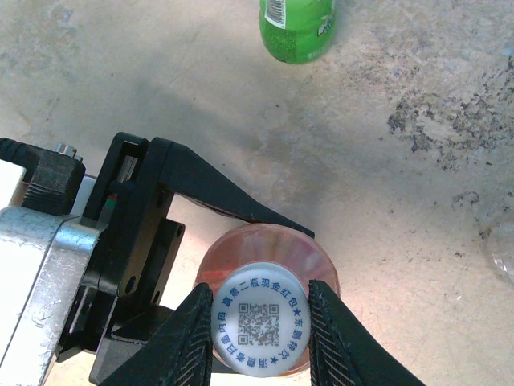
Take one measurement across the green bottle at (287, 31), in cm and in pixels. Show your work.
Actual size ~ 6.3 cm
Endpoints: (261, 31), (333, 31)
Apparent size = 333 - 261 = 72 px
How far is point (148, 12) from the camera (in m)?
0.333
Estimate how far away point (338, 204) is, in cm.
27.4
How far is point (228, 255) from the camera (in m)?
0.134
